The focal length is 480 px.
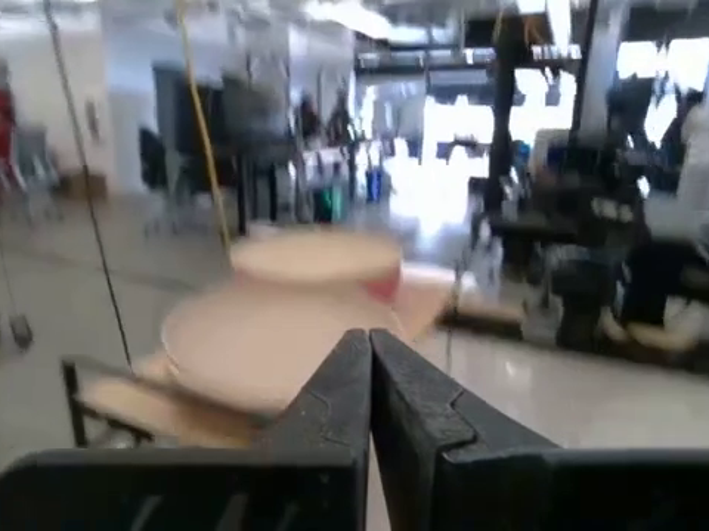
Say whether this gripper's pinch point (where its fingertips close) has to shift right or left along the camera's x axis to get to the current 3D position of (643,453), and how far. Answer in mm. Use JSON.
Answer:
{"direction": "right", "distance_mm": 18}

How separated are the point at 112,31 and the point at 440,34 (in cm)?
347.8

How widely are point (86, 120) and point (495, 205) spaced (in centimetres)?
539.5

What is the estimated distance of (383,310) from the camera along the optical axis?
0.423 m

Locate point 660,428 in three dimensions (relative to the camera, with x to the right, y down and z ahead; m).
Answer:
(0.369, 0.198, 0.595)

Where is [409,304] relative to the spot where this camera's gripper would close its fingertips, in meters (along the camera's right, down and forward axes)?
(0.060, 0.025, 0.451)

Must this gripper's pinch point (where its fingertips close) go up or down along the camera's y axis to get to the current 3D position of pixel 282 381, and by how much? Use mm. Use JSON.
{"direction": "down", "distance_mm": 61}

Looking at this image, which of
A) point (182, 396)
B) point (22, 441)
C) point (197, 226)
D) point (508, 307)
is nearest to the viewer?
point (182, 396)

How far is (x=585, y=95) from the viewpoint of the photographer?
1085 millimetres

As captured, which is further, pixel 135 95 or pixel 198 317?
pixel 135 95

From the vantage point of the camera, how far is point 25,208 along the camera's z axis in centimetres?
491.9

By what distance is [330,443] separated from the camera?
58 mm

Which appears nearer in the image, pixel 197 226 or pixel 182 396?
pixel 182 396

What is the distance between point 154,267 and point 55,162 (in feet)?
8.245

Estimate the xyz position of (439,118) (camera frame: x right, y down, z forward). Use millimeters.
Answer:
(870, -1525, 5034)

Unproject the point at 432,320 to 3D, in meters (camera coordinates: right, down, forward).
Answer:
(0.083, 0.060, 0.523)

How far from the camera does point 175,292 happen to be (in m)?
3.139

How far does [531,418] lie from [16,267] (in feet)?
13.380

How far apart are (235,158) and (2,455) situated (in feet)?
9.790

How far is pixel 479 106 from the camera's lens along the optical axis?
4.976 meters

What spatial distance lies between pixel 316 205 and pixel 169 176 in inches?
58.01

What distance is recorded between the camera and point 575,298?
779 millimetres

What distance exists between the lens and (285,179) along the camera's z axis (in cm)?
460.3

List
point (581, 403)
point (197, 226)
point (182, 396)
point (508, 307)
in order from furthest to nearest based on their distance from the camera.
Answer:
point (197, 226) → point (508, 307) → point (581, 403) → point (182, 396)

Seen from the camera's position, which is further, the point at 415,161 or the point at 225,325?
the point at 415,161

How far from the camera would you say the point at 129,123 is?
203.76 inches

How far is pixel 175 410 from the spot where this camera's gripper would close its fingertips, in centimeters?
27.1
